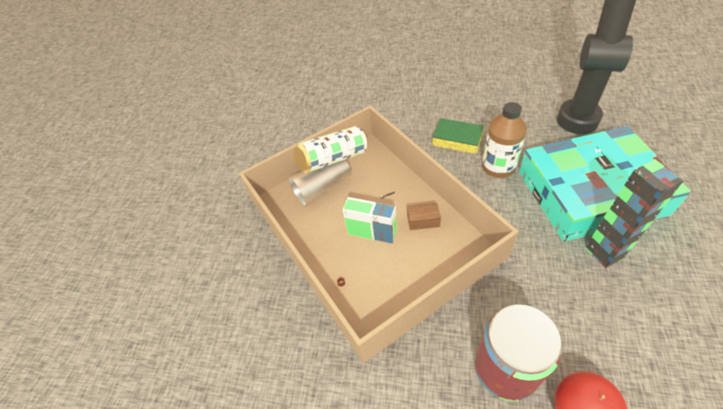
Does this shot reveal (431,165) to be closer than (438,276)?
No

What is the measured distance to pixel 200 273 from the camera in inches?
29.14

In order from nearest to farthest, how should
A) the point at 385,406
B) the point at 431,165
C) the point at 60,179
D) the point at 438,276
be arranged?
the point at 385,406 < the point at 438,276 < the point at 431,165 < the point at 60,179

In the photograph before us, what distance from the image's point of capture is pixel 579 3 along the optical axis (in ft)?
3.85

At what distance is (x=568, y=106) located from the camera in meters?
0.87

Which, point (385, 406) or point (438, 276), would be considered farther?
point (438, 276)

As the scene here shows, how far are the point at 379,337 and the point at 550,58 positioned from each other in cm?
83.0

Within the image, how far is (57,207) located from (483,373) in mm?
884

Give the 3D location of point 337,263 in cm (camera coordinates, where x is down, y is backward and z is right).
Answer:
(10.2, -72.3, -4.2)

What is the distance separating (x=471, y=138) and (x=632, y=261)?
356 millimetres

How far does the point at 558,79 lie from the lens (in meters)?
0.98

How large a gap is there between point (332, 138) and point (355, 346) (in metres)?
0.36

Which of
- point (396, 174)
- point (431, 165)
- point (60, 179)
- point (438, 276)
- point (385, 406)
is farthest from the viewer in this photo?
point (60, 179)

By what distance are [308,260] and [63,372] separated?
41.3cm

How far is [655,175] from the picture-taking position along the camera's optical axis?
1.769ft

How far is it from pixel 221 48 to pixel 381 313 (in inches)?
36.68

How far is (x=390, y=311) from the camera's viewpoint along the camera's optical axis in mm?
661

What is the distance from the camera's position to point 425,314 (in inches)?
25.26

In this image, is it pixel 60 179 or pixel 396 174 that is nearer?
pixel 396 174

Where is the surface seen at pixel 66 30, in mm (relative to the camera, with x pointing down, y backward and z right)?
(-566, -1358, -956)

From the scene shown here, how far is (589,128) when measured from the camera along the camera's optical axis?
2.773 feet

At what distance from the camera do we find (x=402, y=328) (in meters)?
0.62

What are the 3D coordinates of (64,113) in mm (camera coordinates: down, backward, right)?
(-233, -1074, -763)
